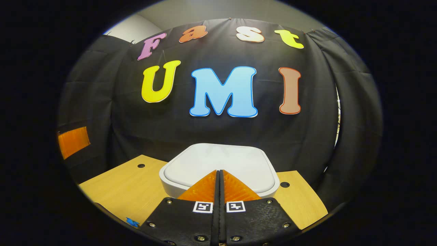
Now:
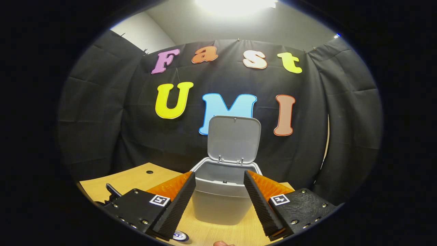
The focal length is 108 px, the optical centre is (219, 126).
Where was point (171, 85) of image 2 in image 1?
[157, 67]
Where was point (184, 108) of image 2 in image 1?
[171, 88]
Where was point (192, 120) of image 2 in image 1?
[182, 101]
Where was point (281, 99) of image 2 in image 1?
[285, 72]
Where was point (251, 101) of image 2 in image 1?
[250, 73]
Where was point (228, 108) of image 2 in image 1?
[222, 83]
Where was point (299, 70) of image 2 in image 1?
[301, 46]
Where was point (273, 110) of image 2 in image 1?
[277, 84]
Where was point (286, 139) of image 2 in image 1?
[293, 118]
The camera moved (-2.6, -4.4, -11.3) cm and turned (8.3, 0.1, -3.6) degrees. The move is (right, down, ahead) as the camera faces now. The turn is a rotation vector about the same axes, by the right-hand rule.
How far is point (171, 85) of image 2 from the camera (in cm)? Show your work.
Match in image 1: (157, 67)
Lens distortion: too large to triangulate
Depth ≈ 72.2 cm
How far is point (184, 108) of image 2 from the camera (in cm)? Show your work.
Match in image 1: (171, 88)
Lens distortion: too large to triangulate
Depth ≈ 69.0 cm
